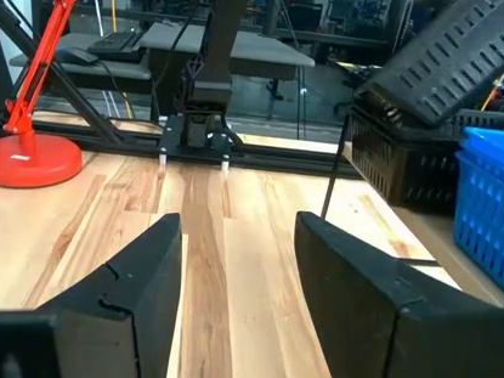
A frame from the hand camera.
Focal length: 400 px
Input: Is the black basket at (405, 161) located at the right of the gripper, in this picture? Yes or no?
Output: Yes
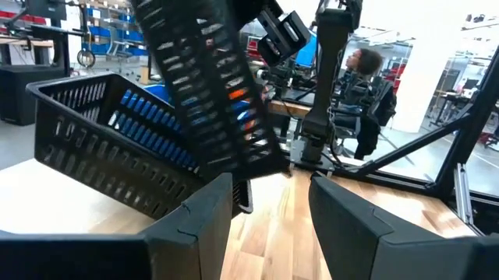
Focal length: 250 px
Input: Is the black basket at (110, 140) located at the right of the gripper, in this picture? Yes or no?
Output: No
